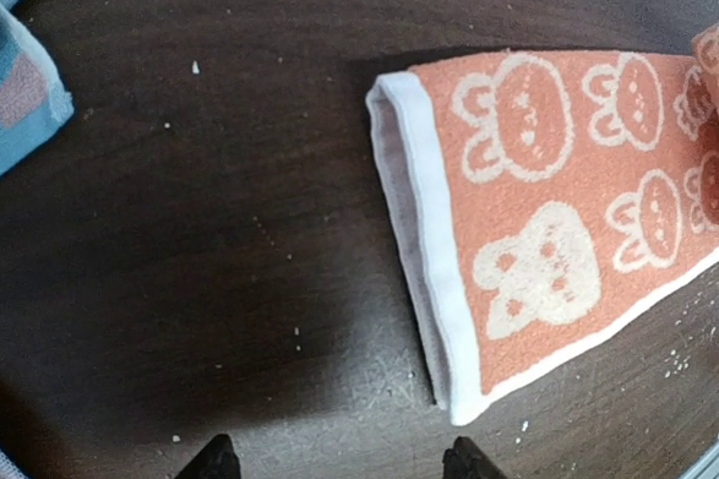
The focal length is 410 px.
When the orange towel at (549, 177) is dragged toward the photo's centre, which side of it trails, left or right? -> right
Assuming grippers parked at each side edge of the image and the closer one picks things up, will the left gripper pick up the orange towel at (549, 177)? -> no
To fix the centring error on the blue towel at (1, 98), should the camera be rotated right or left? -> left
